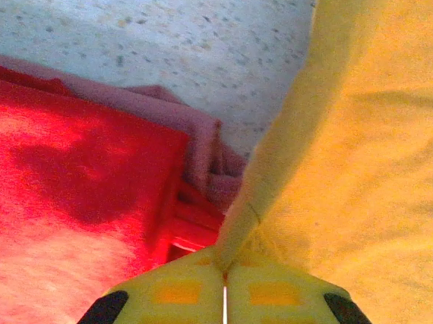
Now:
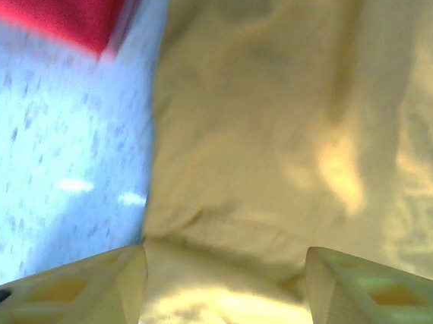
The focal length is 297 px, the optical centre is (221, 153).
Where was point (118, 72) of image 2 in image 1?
out of view
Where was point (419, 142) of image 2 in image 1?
out of view
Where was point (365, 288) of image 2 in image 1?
on the gripper
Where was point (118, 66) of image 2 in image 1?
out of view
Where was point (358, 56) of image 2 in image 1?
out of view
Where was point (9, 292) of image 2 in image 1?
on the gripper
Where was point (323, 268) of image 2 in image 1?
on the gripper
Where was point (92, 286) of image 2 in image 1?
on the gripper
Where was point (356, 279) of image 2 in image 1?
on the gripper
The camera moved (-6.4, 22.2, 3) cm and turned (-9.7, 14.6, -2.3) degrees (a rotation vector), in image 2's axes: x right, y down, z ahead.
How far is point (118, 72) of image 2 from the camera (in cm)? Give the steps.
Same point in image 1: out of view, so can't triangulate
Depth: about 15.3 cm
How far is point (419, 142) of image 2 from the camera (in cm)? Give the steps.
Same point in image 1: out of view, so can't triangulate
Depth: about 19.8 cm
